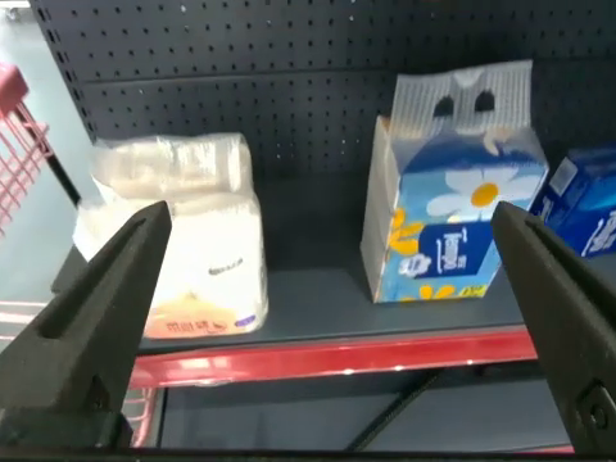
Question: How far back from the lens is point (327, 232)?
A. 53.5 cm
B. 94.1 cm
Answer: A

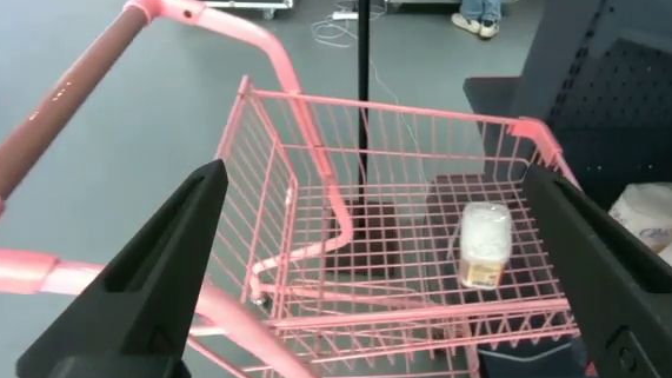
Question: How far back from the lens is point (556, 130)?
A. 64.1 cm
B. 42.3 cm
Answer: A

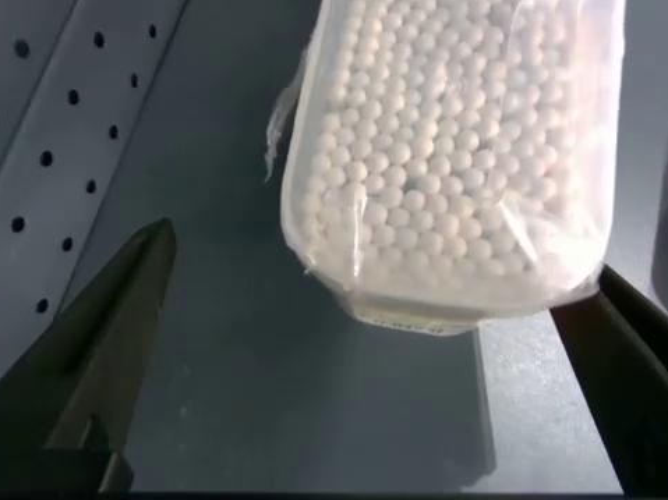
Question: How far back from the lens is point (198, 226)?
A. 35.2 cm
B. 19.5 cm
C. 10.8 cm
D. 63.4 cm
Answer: B

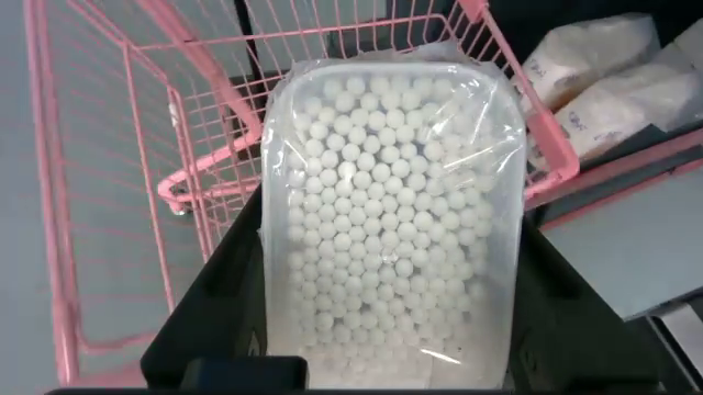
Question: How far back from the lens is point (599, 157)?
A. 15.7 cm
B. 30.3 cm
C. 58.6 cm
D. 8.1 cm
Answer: C

